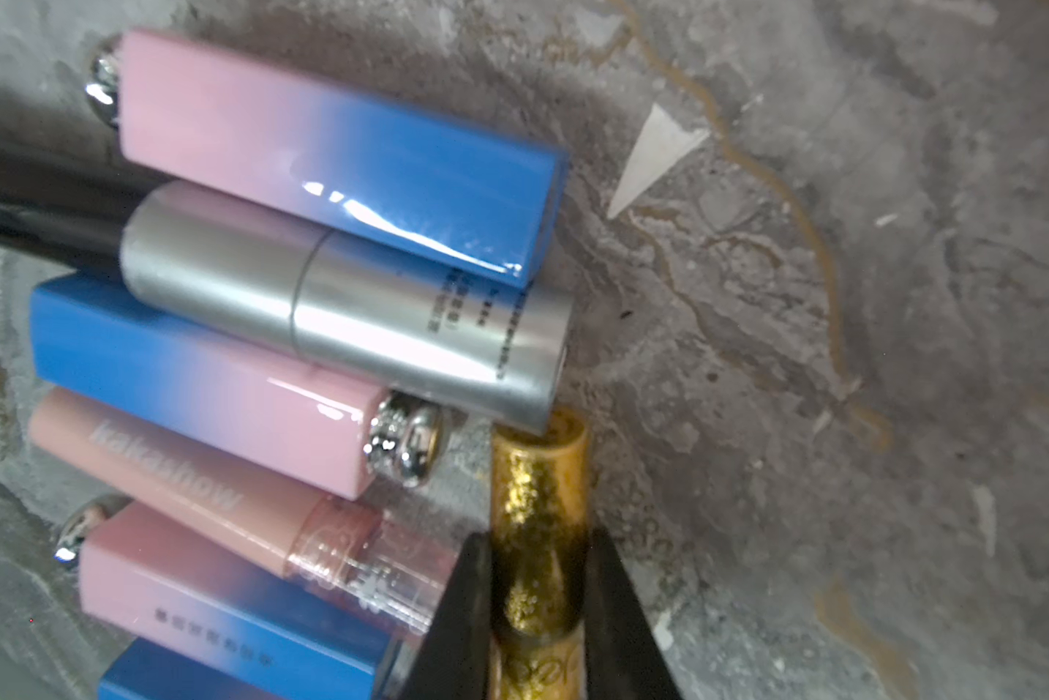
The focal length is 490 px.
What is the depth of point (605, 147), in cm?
8.4
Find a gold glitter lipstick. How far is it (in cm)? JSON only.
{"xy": [538, 479], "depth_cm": 8.1}
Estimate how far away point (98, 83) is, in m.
0.080
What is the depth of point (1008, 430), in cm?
8.2
